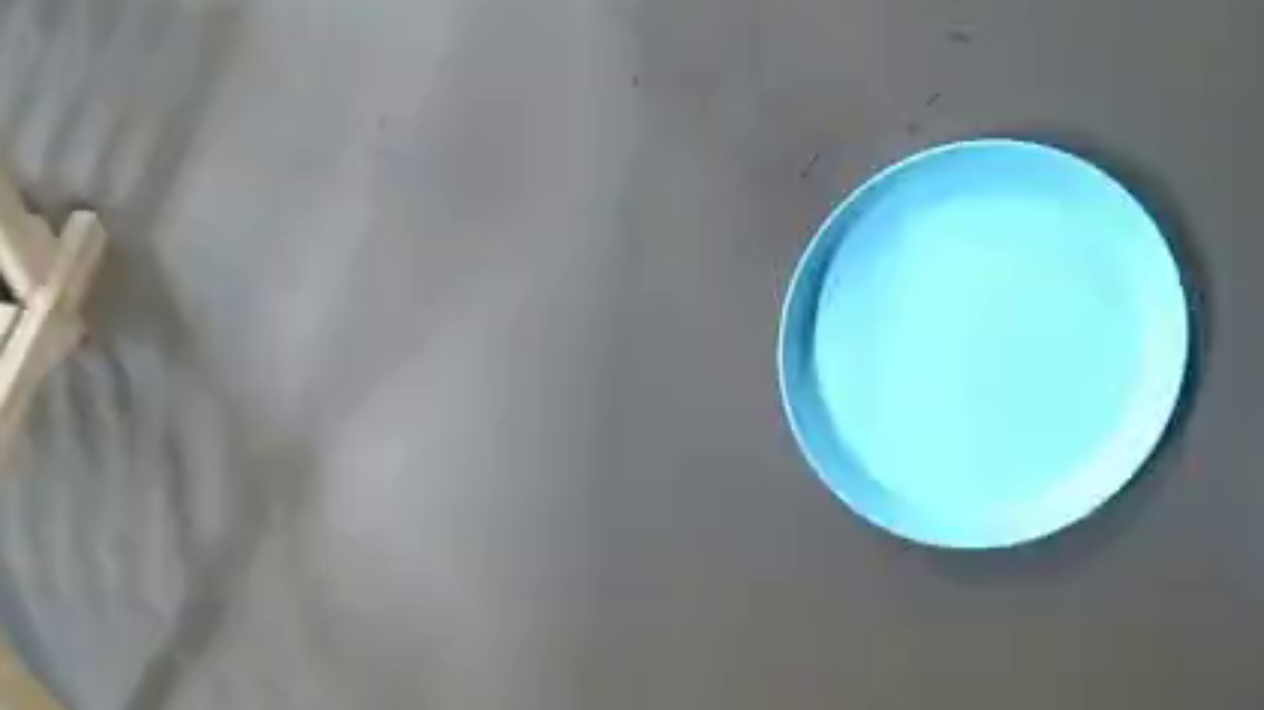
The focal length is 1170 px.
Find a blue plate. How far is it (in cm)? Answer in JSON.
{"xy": [985, 323], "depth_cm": 54.1}
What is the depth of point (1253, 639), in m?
0.583
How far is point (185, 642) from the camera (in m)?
0.597
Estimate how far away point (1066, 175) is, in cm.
51.5
